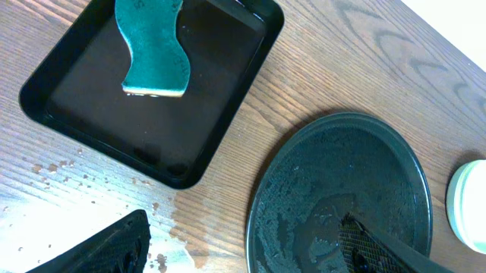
Operator: How far in front of the tool tip does the green sponge @ (159, 72) sit along the approach axis, ignoring sideways offset? Tell me briefly.
Robot: Roughly 21 cm ahead of the tips.
Operator: How far in front of the tool tip does the round tray @ (345, 169) sit along the approach axis, ignoring sideways offset? Tell me briefly.
Robot: Roughly 26 cm ahead of the tips.
Operator: How far in front of the tool tip does the small rectangular black tray @ (159, 133) sit along the approach axis, ignoring sideways offset? Tell me briefly.
Robot: Roughly 20 cm ahead of the tips.
Operator: Is the small rectangular black tray @ (159, 133) leftward or rightward of the gripper? Tell me briefly.
Robot: Pretty sure it's left.
